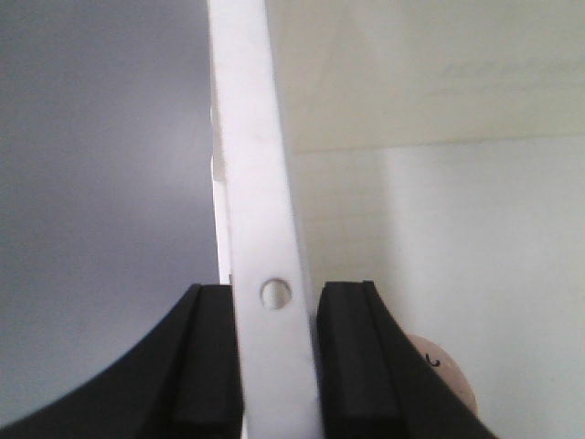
- For this image, determine the depth of the spot at pixel x=242, y=368. I need it in centimeters. Tell me briefly.
- The spot at pixel x=242, y=368 sits about 8.3 centimetres away.
- More than 6 centimetres between the camera and the spot at pixel x=291, y=312? Answer yes or no.
- yes
- the depth at the spot at pixel x=338, y=233 in centimeters? Tell me briefly.
- 33.2 centimetres or so.
- What's the camera depth reading for the spot at pixel x=461, y=317 in centimeters? Tell me briefly.
- Roughly 32.3 centimetres from the viewpoint.
- Is the spot at pixel x=245, y=177 in front of the spot at pixel x=300, y=26, as seen from the camera? Answer yes or no.
- yes
- distance camera the spot at pixel x=316, y=209
I need it in centimeters. Tell me briefly.
- I'd estimate 33.6 centimetres.
- Estimate the real-world distance between the spot at pixel x=245, y=177 and the spot at pixel x=291, y=312. I need it in centimeters. Tell me briefly.
- The distance is about 3.0 centimetres.
